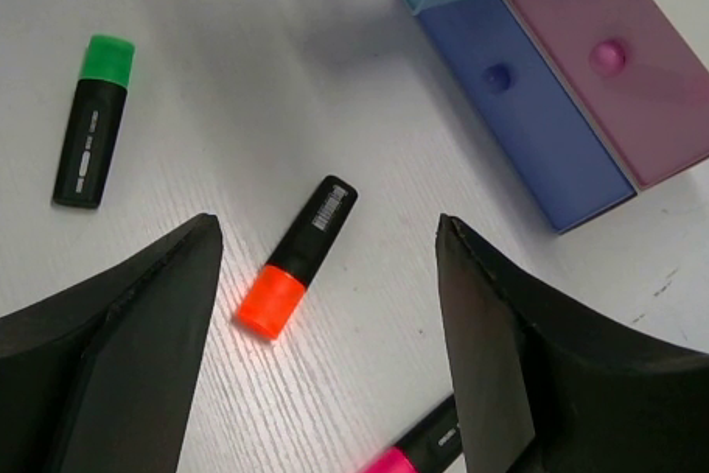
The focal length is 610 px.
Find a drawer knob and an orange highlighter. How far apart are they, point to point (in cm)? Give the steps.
Drawer knob: pixel (607, 59), depth ~ 34.4 cm
Orange highlighter: pixel (282, 285), depth ~ 33.0 cm
Offset in the image plane ~ 22.1 cm
Depth offset = 34.4 - 33.0 = 1.4 cm
Distance = sqrt(offset in the image plane**2 + depth offset**2) = sqrt(22.1**2 + 1.4**2) = 22.1 cm
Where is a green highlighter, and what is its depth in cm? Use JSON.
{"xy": [101, 87], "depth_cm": 34.6}
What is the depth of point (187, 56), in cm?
39.3
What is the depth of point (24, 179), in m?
0.325
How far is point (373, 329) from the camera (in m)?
0.354
